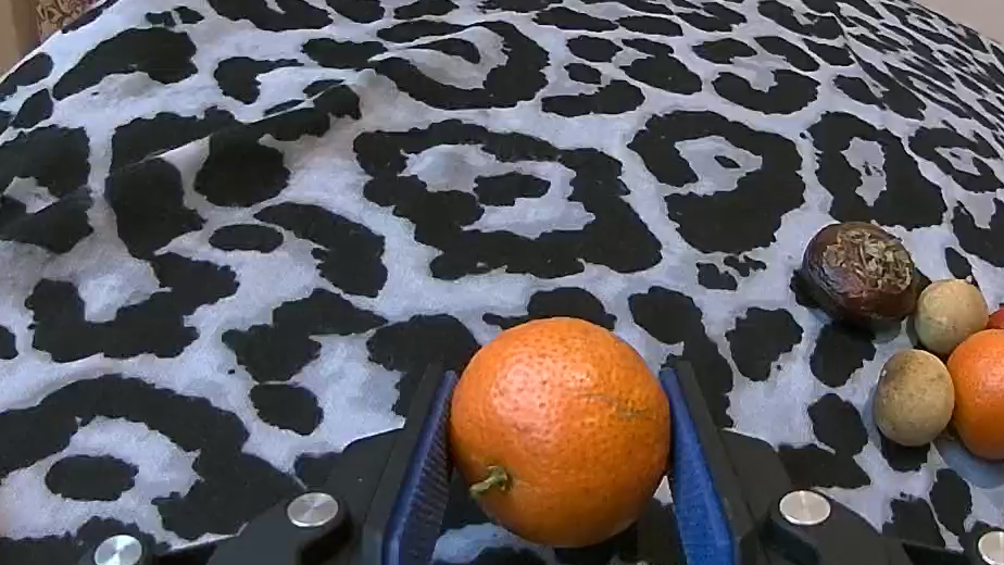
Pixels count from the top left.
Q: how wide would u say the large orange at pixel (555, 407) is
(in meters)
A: Around 0.036 meters across.
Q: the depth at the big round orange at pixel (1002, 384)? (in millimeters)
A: 151 millimeters or so.
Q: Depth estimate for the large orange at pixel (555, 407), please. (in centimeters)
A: Roughly 9.6 centimeters.
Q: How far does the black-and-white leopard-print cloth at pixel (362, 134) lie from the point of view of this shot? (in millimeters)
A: Approximately 214 millimeters.
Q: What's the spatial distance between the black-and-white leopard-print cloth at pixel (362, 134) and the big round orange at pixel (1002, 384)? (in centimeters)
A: ~21.1 centimeters
